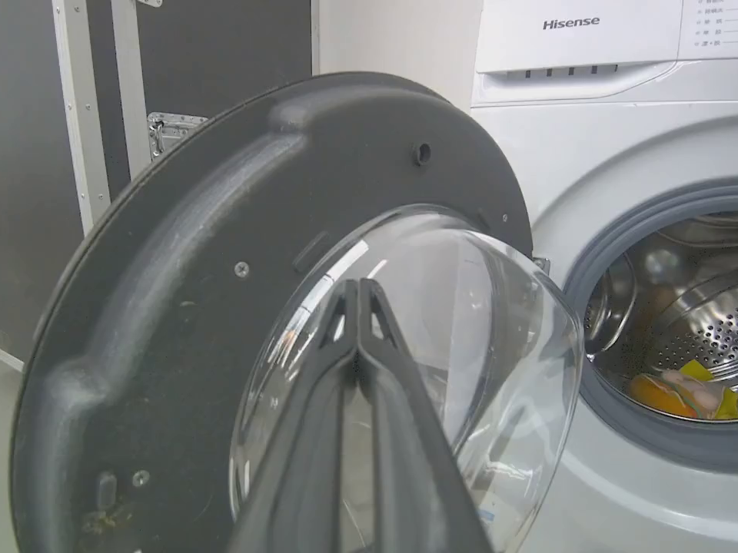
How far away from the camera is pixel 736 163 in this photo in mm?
346

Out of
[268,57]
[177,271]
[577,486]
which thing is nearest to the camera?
[177,271]

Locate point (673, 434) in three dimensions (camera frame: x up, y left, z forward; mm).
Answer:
(-198, -379, 462)

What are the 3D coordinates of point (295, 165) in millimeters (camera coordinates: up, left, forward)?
(49, 33, 165)

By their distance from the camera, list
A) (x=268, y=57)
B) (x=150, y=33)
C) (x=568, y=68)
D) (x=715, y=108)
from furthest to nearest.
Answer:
(x=268, y=57) → (x=150, y=33) → (x=568, y=68) → (x=715, y=108)

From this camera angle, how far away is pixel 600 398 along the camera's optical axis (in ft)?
1.536

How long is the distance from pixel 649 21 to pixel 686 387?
1.862 feet

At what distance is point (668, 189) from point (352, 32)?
1367mm

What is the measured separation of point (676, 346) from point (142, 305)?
89.1 cm

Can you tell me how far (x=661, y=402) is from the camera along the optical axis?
1.988 ft

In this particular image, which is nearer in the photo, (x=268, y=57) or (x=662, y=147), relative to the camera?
(x=662, y=147)

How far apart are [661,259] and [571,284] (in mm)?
407

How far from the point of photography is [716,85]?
0.332m

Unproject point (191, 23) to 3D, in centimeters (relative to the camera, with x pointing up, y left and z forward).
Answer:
(70.4, 49.2, 99.1)

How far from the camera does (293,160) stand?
16.5 centimetres

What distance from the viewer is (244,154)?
159mm

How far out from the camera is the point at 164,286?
0.138 meters

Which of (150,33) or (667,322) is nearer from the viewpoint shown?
(667,322)

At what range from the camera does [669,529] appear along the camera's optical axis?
44.7 centimetres

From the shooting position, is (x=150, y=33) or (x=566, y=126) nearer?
(x=566, y=126)

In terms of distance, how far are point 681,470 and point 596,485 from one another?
0.323 feet

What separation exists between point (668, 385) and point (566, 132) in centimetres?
50.0

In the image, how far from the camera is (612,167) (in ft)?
1.309
